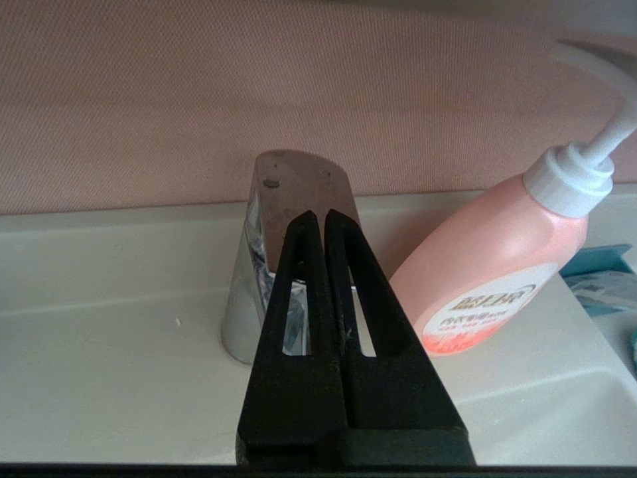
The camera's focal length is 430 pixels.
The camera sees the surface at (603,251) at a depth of four hundred thirty-two millimetres.
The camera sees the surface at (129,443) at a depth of two hundred fifty-one millimetres.
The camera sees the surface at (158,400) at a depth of two hundred seventy millimetres.
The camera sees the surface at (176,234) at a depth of two hundred sixty-nine millimetres.
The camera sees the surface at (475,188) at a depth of three hundred forty-two millimetres.
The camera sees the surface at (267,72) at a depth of two hundred twenty-one millimetres.
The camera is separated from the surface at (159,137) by two hundred twenty-eight millimetres.
